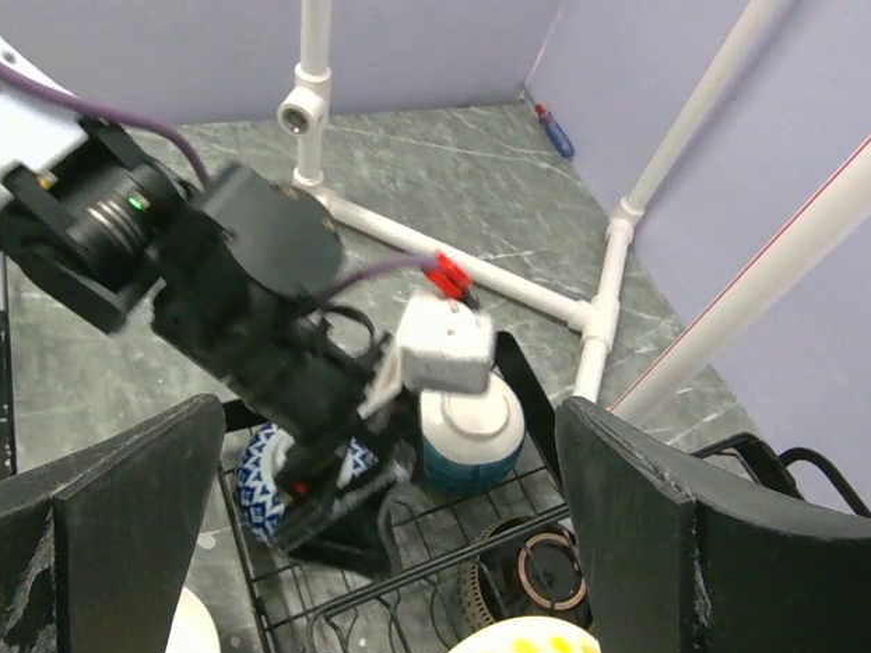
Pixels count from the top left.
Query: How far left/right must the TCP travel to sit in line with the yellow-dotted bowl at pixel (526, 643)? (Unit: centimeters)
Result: right: 5.0cm
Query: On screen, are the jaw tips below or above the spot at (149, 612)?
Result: above
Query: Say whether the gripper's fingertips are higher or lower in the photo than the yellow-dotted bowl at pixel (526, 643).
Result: higher
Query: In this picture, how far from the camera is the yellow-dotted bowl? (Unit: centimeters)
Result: 23.4cm
